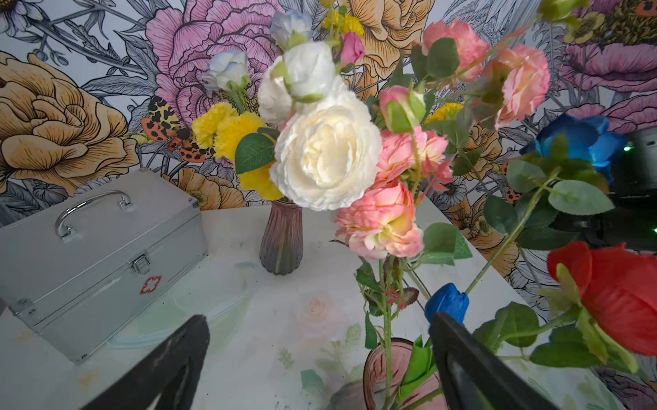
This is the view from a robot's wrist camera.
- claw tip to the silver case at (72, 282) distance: 39 cm.
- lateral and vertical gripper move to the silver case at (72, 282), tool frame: Left 33 cm, down 14 cm.
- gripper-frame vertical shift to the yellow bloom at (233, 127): Up 3 cm.
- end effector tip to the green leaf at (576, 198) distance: 27 cm.
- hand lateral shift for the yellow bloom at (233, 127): Left 11 cm.
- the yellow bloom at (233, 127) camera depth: 28 cm.
